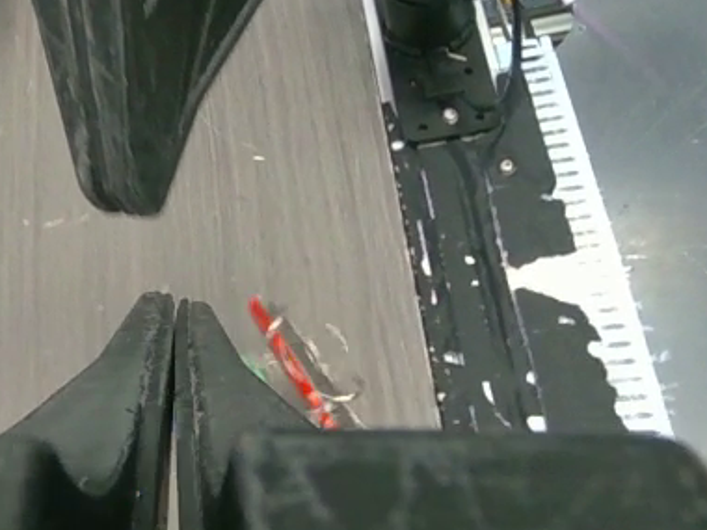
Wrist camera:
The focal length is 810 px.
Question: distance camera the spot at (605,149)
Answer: 58.9 cm

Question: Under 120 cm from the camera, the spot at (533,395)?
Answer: yes

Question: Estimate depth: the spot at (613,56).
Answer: 61.6 cm

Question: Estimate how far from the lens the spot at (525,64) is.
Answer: 62.0 cm

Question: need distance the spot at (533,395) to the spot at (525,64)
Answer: 24.3 cm

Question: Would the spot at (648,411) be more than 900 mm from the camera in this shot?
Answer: no

